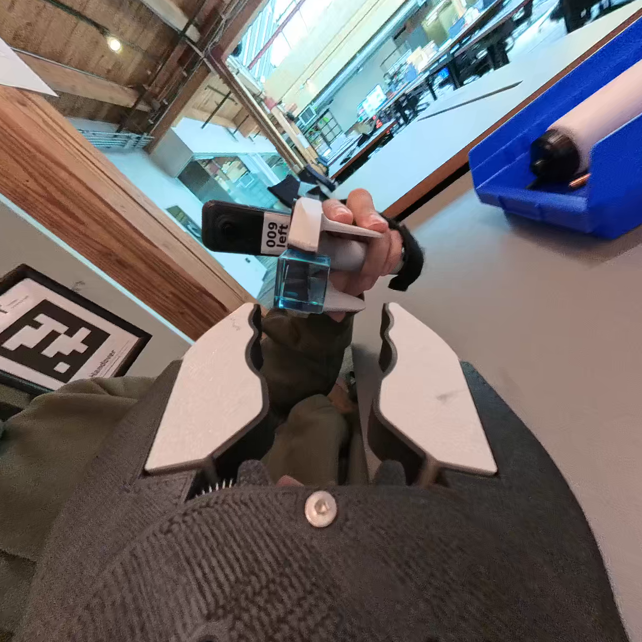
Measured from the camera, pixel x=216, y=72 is 4138 mm away.
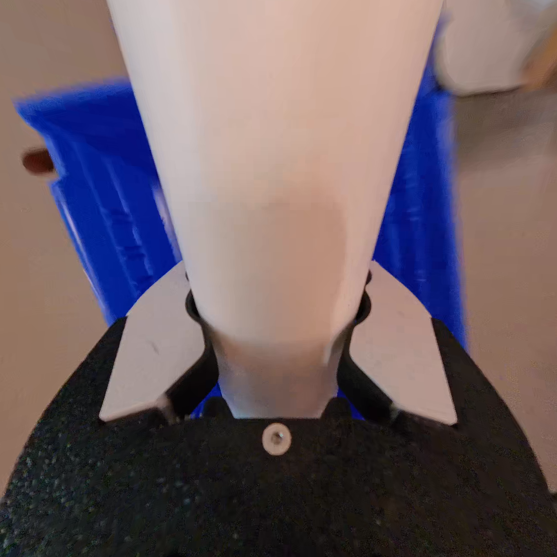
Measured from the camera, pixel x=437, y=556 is 36 mm away.
